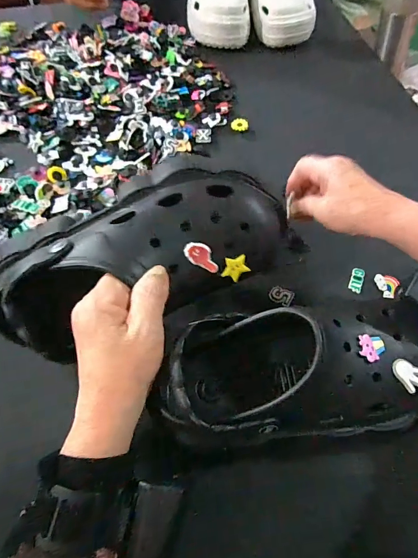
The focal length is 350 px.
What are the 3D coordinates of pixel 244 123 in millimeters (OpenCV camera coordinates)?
(60, -229, 536)

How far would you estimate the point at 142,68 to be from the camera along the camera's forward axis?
24.23 inches

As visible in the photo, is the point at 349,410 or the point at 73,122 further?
the point at 73,122

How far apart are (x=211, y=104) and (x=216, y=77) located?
62mm

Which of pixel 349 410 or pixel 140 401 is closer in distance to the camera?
pixel 140 401

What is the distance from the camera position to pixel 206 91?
574mm

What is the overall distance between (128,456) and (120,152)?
0.397 m

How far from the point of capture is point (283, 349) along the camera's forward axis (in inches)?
11.76

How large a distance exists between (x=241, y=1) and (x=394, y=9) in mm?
263

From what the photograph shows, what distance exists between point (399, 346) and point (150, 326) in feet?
0.648

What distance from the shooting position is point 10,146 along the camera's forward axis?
0.533 meters

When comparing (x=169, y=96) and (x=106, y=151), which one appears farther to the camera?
(x=169, y=96)

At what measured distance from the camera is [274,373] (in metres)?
0.294

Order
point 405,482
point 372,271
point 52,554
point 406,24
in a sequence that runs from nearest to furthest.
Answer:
1. point 52,554
2. point 405,482
3. point 372,271
4. point 406,24

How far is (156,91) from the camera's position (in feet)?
1.898

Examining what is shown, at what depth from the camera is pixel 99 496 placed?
24.0 cm

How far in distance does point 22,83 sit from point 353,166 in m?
0.520

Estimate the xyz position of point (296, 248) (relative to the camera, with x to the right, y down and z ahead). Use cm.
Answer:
(10.7, -3.4, 40.1)

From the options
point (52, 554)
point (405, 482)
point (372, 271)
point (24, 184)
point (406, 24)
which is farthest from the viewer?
point (406, 24)

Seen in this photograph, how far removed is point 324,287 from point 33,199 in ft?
1.206

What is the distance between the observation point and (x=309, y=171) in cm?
34.2

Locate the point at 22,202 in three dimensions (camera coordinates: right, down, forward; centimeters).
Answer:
(-21.9, -8.9, 46.3)

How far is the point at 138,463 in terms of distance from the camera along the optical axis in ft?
0.860
